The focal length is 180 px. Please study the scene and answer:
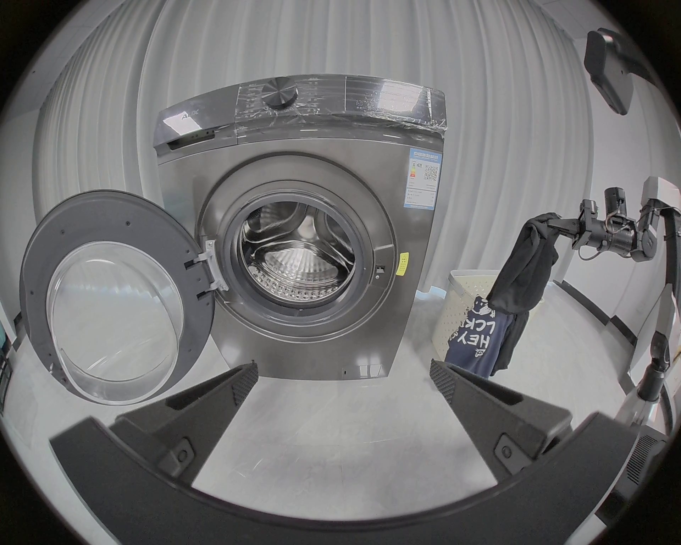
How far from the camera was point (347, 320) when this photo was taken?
1.541 feet

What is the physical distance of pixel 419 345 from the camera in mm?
764

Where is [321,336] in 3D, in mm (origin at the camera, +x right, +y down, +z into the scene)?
(-52, 180, 494)

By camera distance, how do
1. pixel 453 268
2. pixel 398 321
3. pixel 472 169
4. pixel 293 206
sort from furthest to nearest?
1. pixel 453 268
2. pixel 472 169
3. pixel 293 206
4. pixel 398 321

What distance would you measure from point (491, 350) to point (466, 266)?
743 mm

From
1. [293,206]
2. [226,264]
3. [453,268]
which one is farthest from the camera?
[453,268]

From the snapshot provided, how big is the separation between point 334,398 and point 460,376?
0.626 m

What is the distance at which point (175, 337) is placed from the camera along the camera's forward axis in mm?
279

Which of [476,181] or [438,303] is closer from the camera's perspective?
[476,181]

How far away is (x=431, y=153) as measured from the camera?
0.918ft

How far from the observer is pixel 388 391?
57.9cm

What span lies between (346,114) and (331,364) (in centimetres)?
63.7

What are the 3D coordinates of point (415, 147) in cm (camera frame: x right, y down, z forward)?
(13.4, -22.1, 27.6)

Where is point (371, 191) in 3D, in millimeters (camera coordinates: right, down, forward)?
(57, -147, 318)

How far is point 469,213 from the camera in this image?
0.876m

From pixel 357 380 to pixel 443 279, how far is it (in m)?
0.840

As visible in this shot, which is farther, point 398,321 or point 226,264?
point 398,321

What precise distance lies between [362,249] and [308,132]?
23.9cm

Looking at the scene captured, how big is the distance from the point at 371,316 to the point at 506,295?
33.8 centimetres

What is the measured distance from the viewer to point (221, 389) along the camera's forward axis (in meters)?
0.062

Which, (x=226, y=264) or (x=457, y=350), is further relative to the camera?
(x=457, y=350)

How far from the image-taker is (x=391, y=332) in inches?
19.34

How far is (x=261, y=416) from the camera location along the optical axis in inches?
18.70
